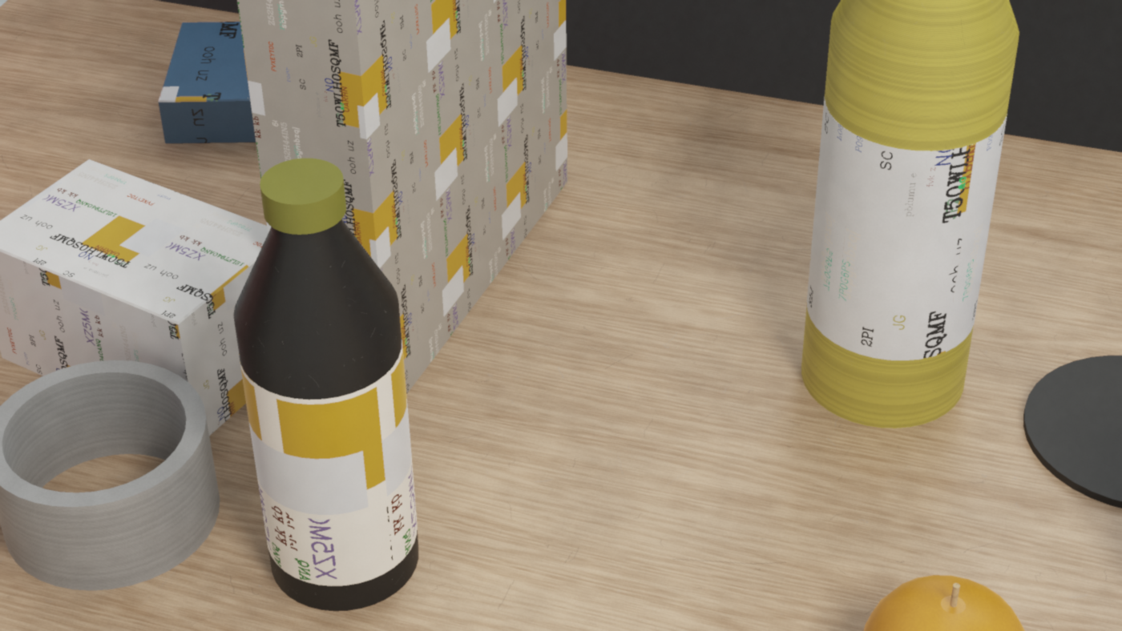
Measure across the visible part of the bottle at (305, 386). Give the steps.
Physical size: about 6.1 cm
Opposite edges: (245, 395), (404, 372)
Size in pixels = sqrt((404 - 245)^2 + (395 - 372)^2) = 161 px
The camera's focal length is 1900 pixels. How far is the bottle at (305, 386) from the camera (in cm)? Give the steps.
Distance from the camera = focal length * physical size / size in pixels = 1900 * 6.1 / 161 = 72.0 cm
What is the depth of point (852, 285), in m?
0.82
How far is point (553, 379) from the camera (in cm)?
89.2
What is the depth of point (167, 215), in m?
0.88
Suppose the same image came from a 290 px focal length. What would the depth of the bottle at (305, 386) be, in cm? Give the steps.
Distance from the camera = focal length * physical size / size in pixels = 290 * 6.1 / 161 = 11.0 cm
